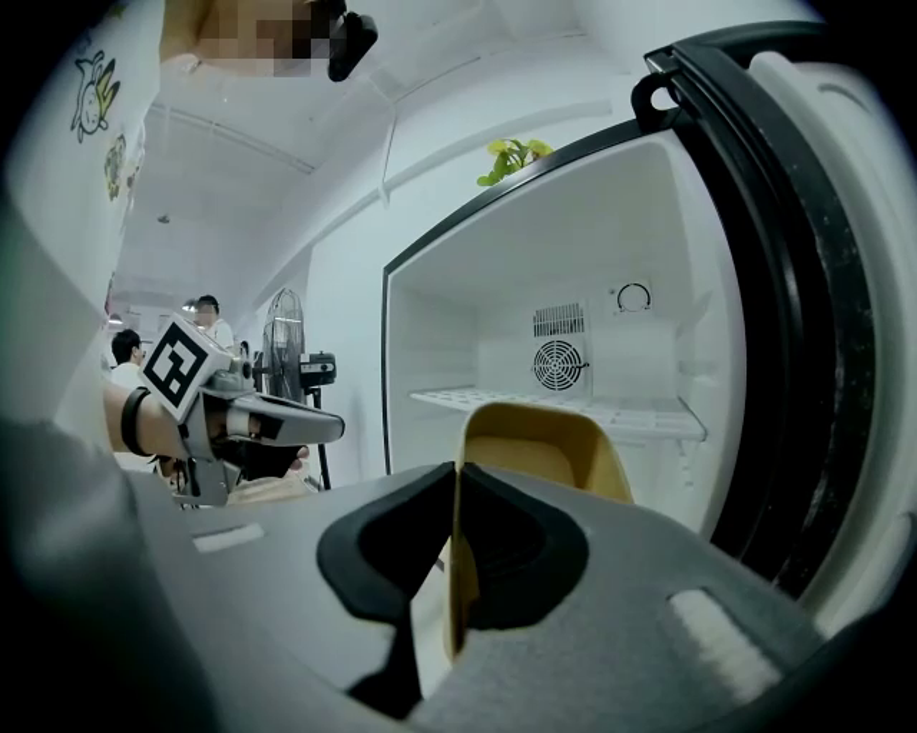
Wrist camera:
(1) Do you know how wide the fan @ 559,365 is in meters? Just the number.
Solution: 0.082
